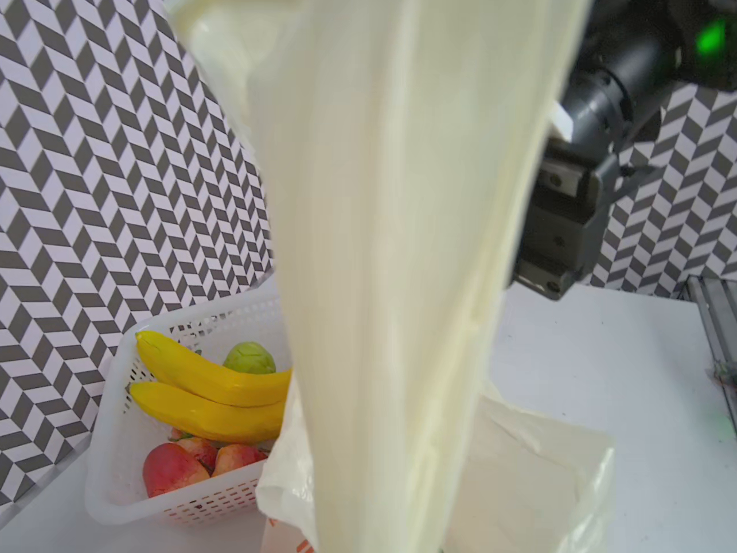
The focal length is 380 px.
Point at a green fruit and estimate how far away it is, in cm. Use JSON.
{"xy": [247, 358], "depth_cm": 46.8}
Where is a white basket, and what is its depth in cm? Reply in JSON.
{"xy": [209, 327], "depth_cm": 50.5}
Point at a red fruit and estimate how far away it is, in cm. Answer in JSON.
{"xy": [171, 468], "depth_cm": 35.6}
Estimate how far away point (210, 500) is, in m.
0.346
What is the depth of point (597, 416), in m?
0.453
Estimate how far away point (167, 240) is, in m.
0.568
